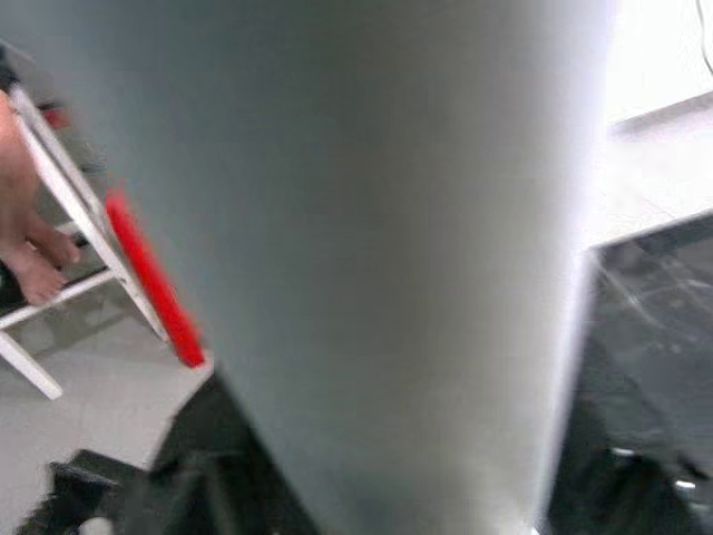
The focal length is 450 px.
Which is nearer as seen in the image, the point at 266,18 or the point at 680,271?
the point at 266,18

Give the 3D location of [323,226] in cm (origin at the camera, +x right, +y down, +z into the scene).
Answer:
(-0.2, -0.3, 3.9)

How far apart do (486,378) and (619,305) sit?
19.1 cm

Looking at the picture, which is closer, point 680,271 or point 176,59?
point 176,59

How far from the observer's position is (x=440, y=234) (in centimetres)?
4.0

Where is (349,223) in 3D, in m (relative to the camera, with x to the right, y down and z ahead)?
(0.000, -0.003, 0.039)

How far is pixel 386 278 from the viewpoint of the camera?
1.65 inches

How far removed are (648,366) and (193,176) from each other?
207mm

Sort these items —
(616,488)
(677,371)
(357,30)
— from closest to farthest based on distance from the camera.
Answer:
(357,30) < (616,488) < (677,371)

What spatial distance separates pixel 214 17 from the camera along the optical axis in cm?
3.1

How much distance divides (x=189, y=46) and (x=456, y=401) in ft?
0.149

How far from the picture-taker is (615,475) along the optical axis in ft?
0.194

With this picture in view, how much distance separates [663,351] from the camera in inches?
7.44

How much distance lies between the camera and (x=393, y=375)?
1.96 inches

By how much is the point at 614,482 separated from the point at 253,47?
2.68 inches

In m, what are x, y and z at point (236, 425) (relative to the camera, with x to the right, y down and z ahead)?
(-0.016, 0.023, 0.063)

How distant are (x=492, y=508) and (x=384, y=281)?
0.138ft

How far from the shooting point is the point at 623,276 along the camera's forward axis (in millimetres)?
219

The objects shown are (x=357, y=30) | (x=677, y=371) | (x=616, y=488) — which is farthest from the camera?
(x=677, y=371)

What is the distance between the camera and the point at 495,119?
35 mm

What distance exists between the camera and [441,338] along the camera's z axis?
47 mm

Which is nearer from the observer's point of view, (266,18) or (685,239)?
(266,18)
